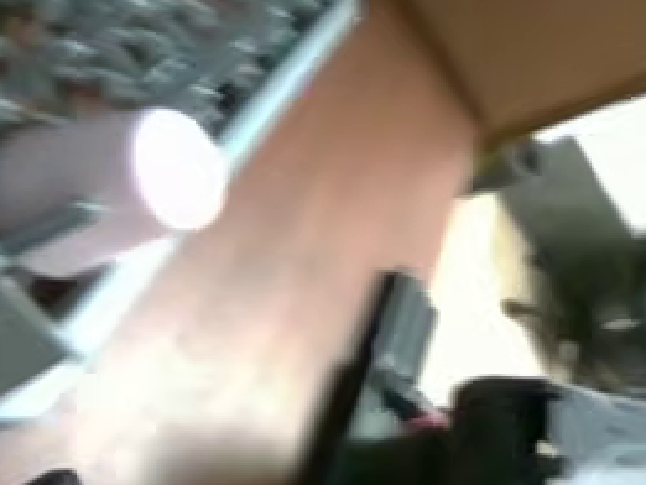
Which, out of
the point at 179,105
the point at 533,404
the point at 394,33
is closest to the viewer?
the point at 533,404

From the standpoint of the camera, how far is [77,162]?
0.38 m

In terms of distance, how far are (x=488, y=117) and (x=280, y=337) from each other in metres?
0.50

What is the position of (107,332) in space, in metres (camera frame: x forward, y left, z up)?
(0.467, 0.114, -0.049)

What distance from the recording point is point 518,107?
93.6 centimetres

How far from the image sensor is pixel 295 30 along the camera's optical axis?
0.64 meters

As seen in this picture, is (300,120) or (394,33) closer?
(300,120)

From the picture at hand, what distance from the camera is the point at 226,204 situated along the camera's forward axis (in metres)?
0.57

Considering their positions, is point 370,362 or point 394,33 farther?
point 394,33

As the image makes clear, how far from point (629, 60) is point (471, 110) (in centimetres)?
19.0

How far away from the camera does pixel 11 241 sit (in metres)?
0.39

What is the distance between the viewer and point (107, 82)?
0.50 m

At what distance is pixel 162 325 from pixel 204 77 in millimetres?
168

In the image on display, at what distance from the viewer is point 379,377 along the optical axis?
23.46 inches

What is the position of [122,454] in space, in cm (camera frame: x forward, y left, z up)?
(45.1, 10.2, -11.1)

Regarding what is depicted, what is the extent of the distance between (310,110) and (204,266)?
7.85 inches

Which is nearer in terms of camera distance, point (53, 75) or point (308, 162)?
point (53, 75)

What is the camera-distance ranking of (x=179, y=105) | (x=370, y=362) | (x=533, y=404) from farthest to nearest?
(x=370, y=362), (x=179, y=105), (x=533, y=404)

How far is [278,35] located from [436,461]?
331 millimetres

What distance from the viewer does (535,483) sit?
0.45 meters

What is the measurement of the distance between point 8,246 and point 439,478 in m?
0.28

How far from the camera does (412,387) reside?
612 millimetres

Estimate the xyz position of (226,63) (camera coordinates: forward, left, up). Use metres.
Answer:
(0.571, 0.063, 0.123)
